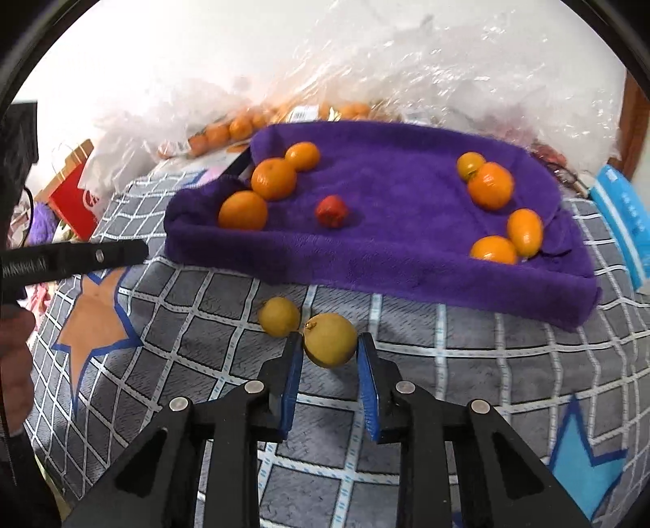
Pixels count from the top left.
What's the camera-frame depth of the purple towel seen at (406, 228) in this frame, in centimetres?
Looks like 18.5 centimetres.
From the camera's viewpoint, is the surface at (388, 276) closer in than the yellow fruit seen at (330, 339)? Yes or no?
No.
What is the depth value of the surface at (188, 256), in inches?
Its depth is about 7.2 inches.
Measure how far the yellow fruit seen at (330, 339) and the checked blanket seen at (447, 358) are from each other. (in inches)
I'd say 2.9 inches.
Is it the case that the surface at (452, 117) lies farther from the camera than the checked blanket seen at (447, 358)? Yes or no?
Yes.
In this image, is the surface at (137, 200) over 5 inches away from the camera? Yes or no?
Yes.
